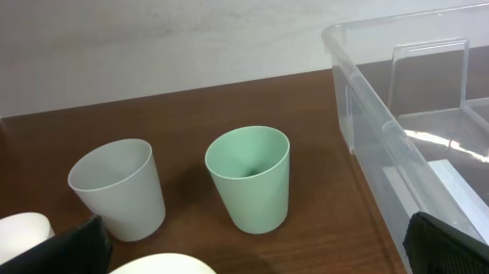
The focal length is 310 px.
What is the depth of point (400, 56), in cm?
39.7
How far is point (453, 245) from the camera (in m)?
0.074
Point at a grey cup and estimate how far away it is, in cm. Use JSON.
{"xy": [121, 186], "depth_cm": 26.9}
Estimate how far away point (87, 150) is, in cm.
49.2
